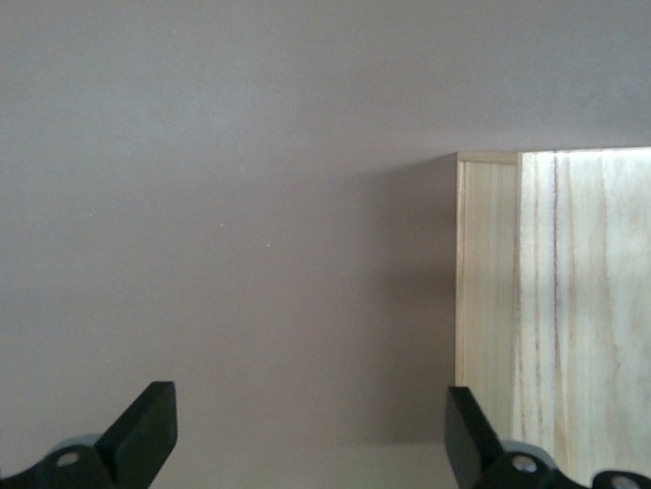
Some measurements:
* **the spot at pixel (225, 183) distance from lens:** 59.5 centimeters
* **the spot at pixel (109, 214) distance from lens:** 60.6 centimeters
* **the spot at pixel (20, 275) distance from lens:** 62.5 centimeters
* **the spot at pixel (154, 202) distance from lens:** 60.2 centimeters
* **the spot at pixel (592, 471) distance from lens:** 42.7 centimeters
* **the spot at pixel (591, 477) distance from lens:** 42.7 centimeters
